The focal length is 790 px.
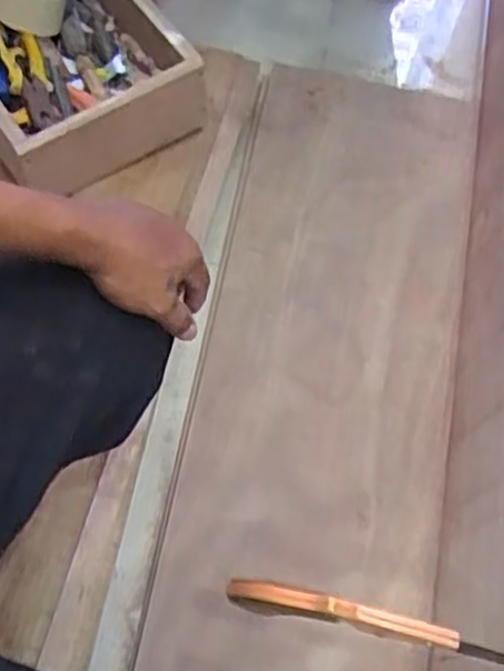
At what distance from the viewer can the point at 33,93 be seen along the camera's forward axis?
3.060ft

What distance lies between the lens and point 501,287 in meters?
0.838

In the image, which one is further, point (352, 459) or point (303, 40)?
point (303, 40)

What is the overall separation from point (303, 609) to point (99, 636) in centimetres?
32.2

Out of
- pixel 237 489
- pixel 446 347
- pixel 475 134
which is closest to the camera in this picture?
pixel 237 489

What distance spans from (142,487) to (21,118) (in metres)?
0.461

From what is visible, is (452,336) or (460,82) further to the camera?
(460,82)

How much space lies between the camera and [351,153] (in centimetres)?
103.9

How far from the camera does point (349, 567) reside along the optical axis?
828mm

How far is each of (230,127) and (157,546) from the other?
1.777 ft

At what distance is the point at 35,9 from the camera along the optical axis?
3.216ft

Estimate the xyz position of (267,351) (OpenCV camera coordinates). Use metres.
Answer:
(0.017, 0.018, 0.894)

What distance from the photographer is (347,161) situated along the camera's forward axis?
1.031 metres

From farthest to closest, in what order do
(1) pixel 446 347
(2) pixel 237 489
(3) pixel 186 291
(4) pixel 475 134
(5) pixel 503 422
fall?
(4) pixel 475 134 → (1) pixel 446 347 → (2) pixel 237 489 → (5) pixel 503 422 → (3) pixel 186 291

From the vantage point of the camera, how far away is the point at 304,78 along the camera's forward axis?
108.5cm

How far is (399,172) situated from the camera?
1.034 m

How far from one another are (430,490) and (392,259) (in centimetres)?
27.5

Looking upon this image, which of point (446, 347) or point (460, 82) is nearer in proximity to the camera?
point (446, 347)

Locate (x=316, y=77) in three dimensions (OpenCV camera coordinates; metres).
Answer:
(0.089, -0.359, 1.097)

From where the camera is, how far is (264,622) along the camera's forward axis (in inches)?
30.87

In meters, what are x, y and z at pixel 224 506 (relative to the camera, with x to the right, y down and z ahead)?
(-0.030, 0.181, 0.837)

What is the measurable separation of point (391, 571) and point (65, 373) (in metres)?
0.444

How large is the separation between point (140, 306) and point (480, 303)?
44.8 cm
